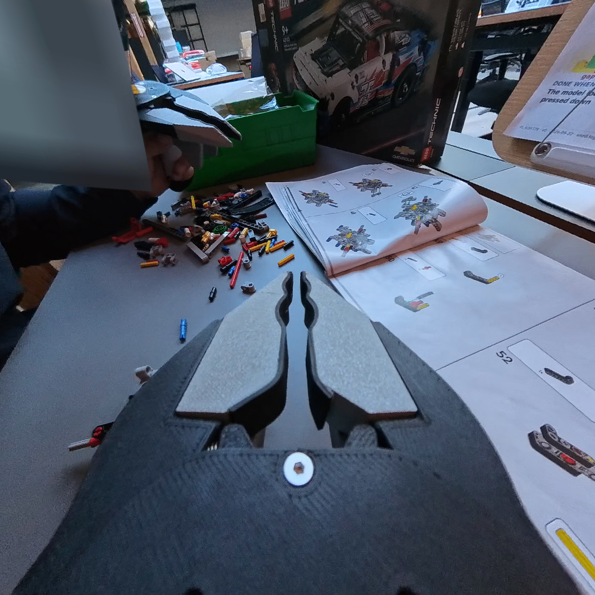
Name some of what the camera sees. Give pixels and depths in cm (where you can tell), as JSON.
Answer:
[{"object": "black pin", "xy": [212, 293], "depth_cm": 26.4}, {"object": "tan connector", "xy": [248, 287]}, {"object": "lettered box", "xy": [370, 80], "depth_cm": 42.6}, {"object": "blue pin", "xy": [182, 329], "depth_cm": 23.3}, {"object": "green bin", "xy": [273, 138], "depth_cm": 45.8}, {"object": "red rod", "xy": [236, 269], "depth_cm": 29.0}]

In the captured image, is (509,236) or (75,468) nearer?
(75,468)

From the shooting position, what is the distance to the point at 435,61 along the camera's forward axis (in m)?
0.338

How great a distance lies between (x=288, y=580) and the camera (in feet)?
0.122

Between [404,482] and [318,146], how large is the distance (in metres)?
0.679

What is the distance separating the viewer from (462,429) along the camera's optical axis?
6.1cm

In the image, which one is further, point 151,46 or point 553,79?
point 151,46

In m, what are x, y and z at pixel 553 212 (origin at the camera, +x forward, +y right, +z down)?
(0.292, 0.299, -0.099)

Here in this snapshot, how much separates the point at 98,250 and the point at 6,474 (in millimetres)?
296

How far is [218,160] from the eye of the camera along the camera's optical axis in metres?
0.466

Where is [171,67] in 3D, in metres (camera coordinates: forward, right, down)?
(2.405, -1.214, -2.217)

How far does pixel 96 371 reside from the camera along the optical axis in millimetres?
219

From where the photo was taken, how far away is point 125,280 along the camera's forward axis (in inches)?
12.20

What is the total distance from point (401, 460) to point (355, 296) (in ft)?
0.620

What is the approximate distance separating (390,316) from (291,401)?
0.108 meters

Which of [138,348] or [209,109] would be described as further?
[209,109]

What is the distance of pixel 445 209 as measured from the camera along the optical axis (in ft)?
0.895

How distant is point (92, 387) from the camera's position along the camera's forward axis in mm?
208
